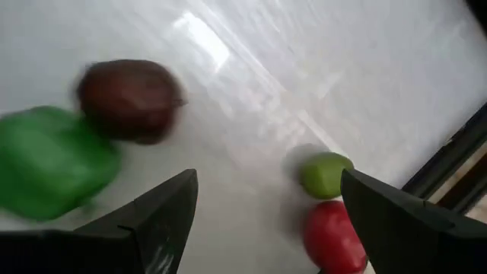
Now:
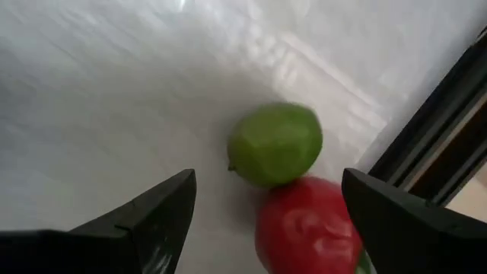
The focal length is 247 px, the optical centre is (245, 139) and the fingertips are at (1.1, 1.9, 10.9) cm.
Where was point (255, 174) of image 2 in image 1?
[316, 188]
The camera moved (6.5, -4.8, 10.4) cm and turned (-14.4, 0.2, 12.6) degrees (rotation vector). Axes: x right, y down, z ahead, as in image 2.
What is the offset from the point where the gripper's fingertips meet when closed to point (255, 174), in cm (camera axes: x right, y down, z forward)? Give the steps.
Match in image 1: (316, 188)
Lens distortion: small
With the camera's turn undone = (316, 188) rotated by (14.4, -0.2, -12.6) degrees = (316, 109)
Shift in y = 109 - 174 = -65 px
Pixels from centre = 109 - 139 = -30 px
Depth = (focal length * move down - pixels from centre * move ahead) / shift = (247 * (-4.8) - (-30) * 10.4) / (-65) = (-1185.6 - (-312)) / (-65) = -873.6 / (-65) = 13.4 cm
Right of the camera = (x - centre x) * depth / focal length = (255 - 245) * 13.4 / 247 = 0.5 cm
Down from the camera = (y - centre y) * depth / focal length = (174 - 139) * 13.4 / 247 = 1.9 cm
Offset = (right, down, depth) - fingertips = (0.5, 1.9, 13.4) - (1.1, 1.9, 10.9) = (-0.6, 0.0, 2.5) cm
Between the fingers? no
